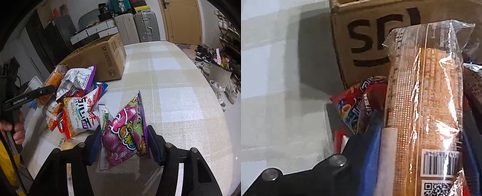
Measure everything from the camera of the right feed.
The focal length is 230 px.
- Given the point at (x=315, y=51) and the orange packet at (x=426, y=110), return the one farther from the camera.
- The point at (x=315, y=51)
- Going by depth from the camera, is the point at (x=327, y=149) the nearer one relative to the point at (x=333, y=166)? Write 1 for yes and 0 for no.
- 0
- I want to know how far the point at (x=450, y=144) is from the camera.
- 0.093 m
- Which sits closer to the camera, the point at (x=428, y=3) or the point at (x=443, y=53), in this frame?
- The point at (x=443, y=53)
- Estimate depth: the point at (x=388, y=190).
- 0.093 m
